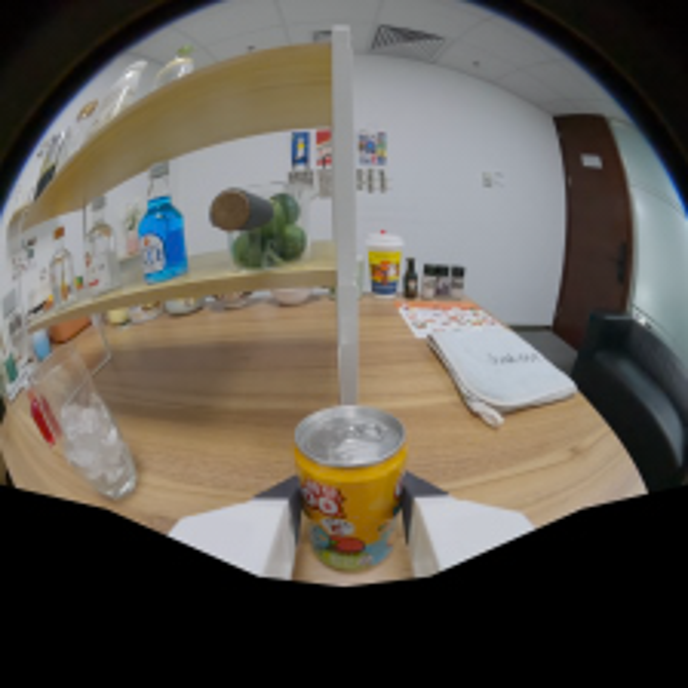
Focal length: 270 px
What is the depth value of pixel (121, 406)? Answer: Somewhere near 26.3 centimeters.
is pixel (342, 207) more distant from the lens than pixel (317, 459)
Write 1 for yes and 0 for no. Answer: 1
Which one is deeper in the image, pixel (253, 385) or pixel (188, 228)? Answer: Pixel (188, 228) is further away.
